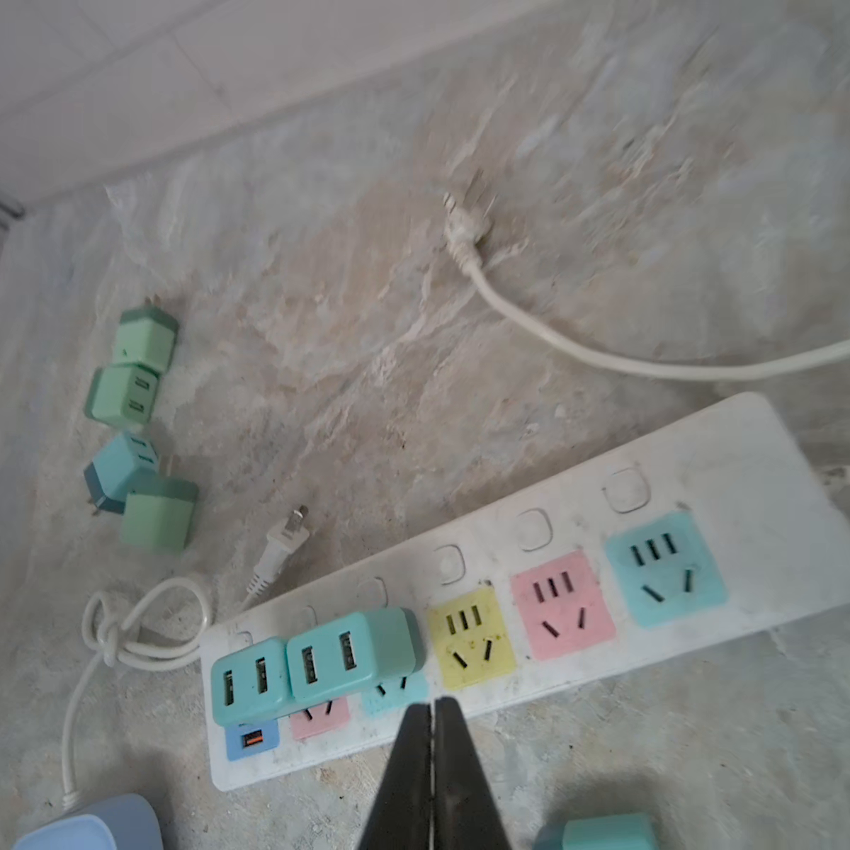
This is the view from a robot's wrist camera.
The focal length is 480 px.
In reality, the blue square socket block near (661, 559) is 3.6 centimeters wide.
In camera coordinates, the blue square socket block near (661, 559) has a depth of 19.2 centimeters.
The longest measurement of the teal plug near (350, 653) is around 5.4 centimeters.
